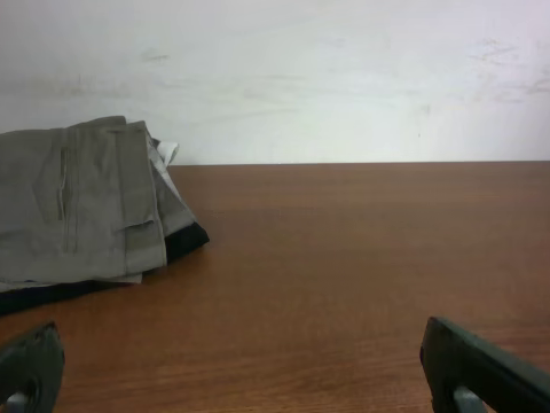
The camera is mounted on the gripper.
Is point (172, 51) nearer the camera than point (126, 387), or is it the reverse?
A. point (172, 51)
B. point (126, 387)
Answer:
B
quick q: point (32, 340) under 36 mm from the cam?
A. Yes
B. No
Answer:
B
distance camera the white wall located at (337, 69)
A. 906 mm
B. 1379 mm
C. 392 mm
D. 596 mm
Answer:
D
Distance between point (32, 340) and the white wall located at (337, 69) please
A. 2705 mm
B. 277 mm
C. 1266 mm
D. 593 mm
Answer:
D
